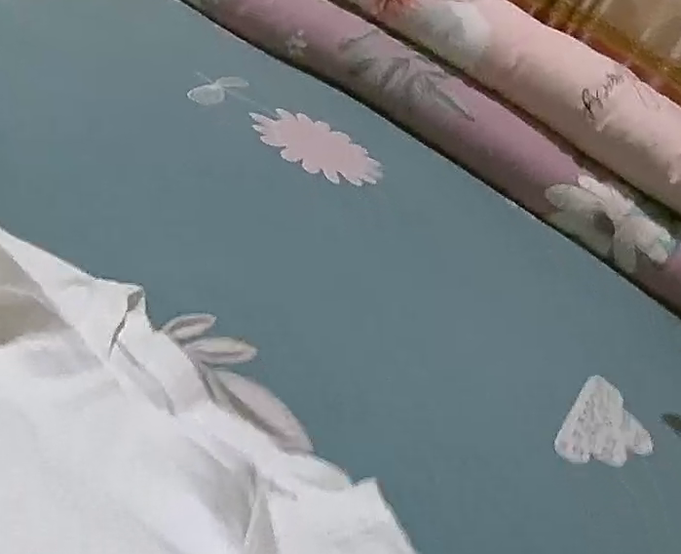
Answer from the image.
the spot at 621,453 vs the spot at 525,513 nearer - the spot at 525,513
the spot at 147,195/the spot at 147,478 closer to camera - the spot at 147,478
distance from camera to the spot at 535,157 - 85.5 cm
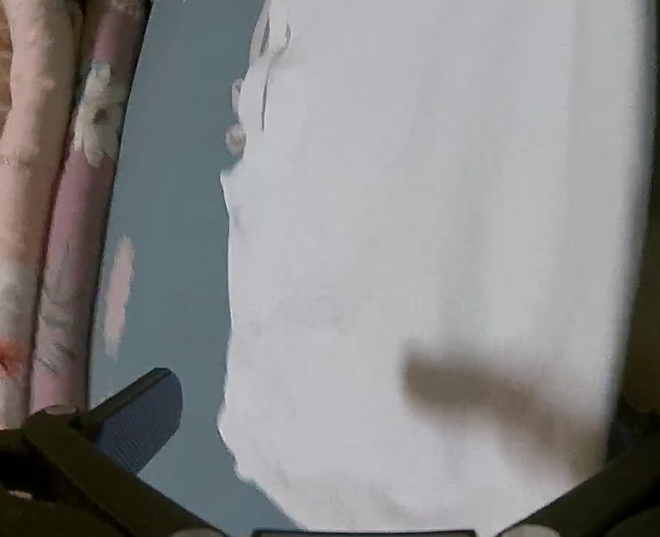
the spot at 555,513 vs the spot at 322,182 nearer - the spot at 555,513
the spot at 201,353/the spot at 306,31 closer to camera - the spot at 306,31
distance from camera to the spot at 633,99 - 11.9 cm
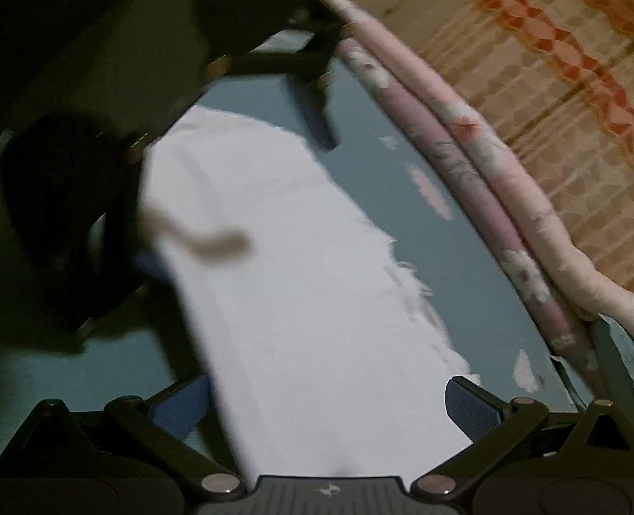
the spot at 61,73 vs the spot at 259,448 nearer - the spot at 61,73
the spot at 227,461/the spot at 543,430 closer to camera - the spot at 543,430
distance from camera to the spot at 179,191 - 22.8 cm
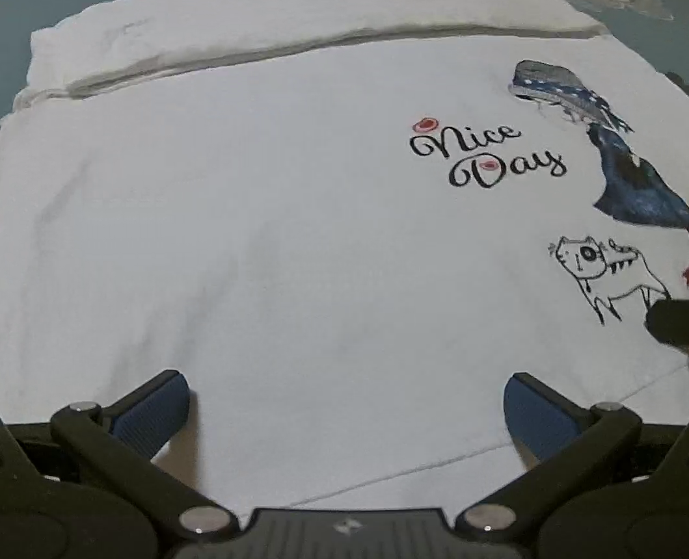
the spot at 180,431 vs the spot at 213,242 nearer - the spot at 180,431
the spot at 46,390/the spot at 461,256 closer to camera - the spot at 46,390
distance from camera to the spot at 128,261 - 17.9 cm
